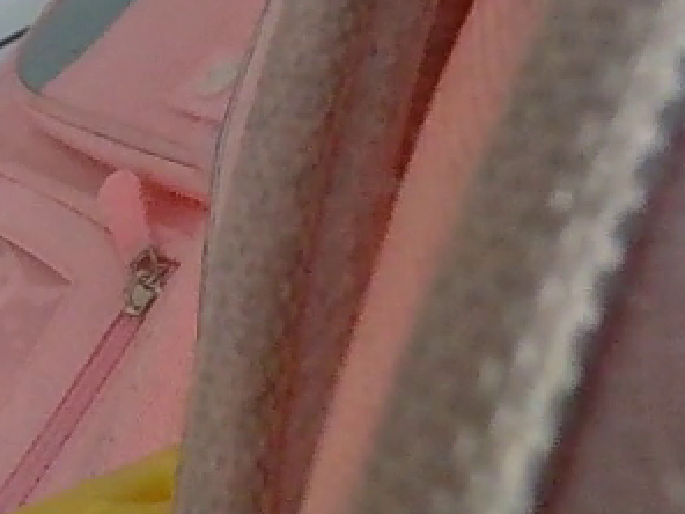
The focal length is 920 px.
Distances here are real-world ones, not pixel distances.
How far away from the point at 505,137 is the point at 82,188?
217mm

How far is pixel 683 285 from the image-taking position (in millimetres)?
45

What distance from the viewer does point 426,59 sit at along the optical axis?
0.061m

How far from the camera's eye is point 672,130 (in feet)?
0.150

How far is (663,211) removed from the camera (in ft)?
0.150

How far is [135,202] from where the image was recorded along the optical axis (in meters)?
0.244

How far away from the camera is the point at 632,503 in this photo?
0.045 m

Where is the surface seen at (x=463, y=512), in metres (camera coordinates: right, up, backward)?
(0.006, -0.012, -0.047)

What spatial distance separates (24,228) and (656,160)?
22.7cm

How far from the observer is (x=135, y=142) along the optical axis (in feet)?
0.814

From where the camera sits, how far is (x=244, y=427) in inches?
2.33

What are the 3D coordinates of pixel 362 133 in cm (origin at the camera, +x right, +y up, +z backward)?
(0.1, 0.8, -6.0)

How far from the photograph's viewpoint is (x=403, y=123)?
6.1 cm

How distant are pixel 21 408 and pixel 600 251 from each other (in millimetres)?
210

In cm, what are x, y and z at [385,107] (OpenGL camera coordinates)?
(0.3, 1.0, -6.0)
